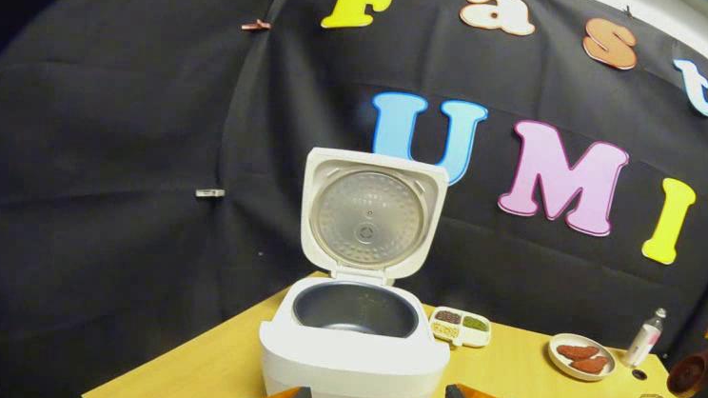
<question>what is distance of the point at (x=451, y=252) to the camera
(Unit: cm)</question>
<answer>Approximately 77.9 cm</answer>
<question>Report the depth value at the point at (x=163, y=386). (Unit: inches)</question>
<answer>Approximately 13.3 in</answer>
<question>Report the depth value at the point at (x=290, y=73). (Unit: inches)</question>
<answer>Approximately 37.1 in</answer>
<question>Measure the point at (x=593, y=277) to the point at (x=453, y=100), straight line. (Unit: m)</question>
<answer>Approximately 0.686 m</answer>
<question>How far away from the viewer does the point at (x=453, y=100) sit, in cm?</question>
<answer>Approximately 79.5 cm</answer>
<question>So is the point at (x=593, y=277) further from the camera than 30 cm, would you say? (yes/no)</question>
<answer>Yes</answer>
